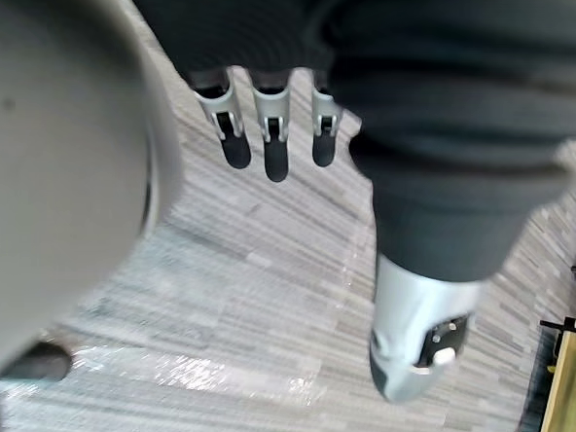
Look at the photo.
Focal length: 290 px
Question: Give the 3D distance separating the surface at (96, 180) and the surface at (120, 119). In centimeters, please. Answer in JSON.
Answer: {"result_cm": 3.3}

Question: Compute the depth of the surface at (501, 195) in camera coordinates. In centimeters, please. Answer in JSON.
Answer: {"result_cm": 5.9}

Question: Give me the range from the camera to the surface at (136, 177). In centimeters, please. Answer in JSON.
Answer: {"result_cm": 17.1}

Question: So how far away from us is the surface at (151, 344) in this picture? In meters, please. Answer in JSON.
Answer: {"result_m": 0.565}

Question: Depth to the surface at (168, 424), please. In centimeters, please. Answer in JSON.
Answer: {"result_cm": 57.9}

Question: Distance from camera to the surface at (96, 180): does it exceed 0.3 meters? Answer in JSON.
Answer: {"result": false}

